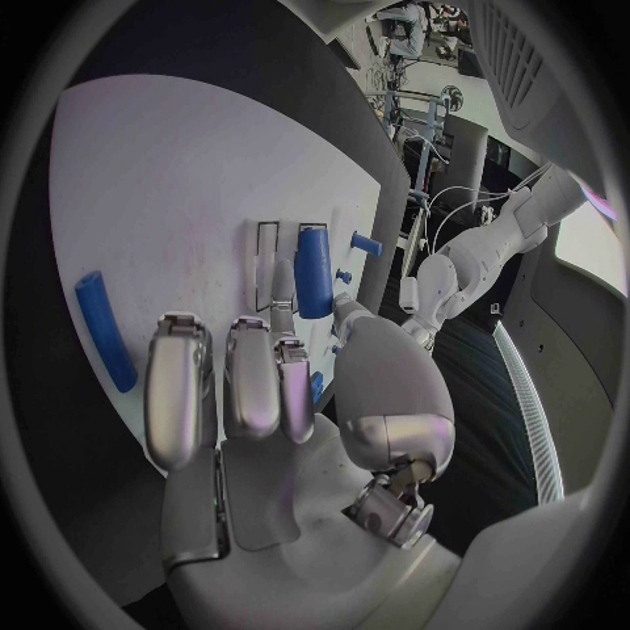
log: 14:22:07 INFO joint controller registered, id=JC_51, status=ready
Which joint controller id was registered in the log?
The registered joint controller id is JC_51.
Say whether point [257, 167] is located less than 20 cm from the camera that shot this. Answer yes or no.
yes
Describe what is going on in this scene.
A robotic hand with metallic fingers reaches over a pale tabletop where several blue pieces are placed. A white robot arm is visible on the right, and a cluttered work area with equipment can be seen in the background. The view is round and distorted, with dark edges.
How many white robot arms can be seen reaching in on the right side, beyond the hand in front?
One
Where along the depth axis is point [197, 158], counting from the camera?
around 6.9 cm
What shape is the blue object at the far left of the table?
A long cylinder
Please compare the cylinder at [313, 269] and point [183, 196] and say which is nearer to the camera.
point [183, 196]
